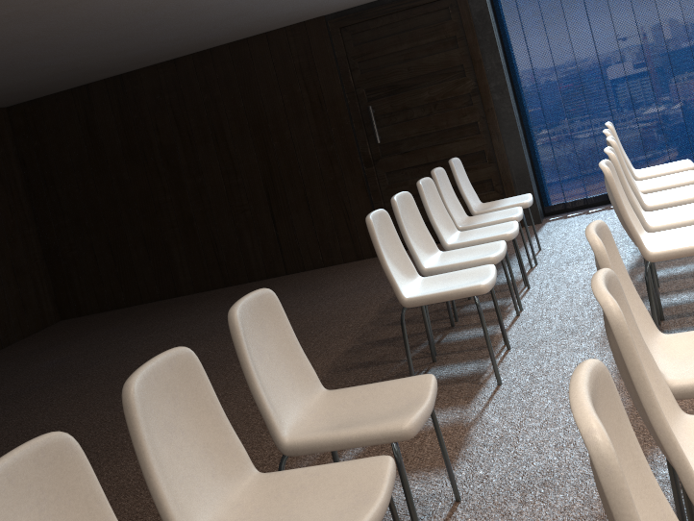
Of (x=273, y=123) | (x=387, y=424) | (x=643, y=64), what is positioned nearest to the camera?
(x=387, y=424)

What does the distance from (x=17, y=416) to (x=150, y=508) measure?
2569mm

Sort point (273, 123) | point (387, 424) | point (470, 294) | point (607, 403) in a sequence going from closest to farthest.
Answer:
1. point (607, 403)
2. point (387, 424)
3. point (470, 294)
4. point (273, 123)

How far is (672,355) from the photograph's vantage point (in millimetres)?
2590

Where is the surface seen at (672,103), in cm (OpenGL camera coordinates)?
(301, 143, -755)

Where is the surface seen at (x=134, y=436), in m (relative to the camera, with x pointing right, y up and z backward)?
(-0.51, -0.41, -2.14)

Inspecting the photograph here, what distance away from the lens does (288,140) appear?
8.50 m

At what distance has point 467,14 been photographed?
7676 mm

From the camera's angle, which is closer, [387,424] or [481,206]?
[387,424]

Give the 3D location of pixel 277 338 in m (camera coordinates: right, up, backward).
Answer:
(-0.24, -0.26, -3.01)

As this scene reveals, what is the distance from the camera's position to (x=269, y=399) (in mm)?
2793

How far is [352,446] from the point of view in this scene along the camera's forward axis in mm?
2647

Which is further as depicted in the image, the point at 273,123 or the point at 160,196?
the point at 160,196

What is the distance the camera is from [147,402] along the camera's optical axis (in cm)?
224

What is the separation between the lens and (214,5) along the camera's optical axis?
6.09m

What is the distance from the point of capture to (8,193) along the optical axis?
926 cm

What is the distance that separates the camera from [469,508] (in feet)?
9.95

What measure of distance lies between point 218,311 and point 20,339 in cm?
263

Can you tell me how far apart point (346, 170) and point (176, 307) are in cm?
218

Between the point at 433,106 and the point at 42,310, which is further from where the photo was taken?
the point at 42,310

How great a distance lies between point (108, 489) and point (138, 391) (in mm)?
2191

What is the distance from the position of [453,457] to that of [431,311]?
7.77 ft

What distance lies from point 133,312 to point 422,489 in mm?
6278
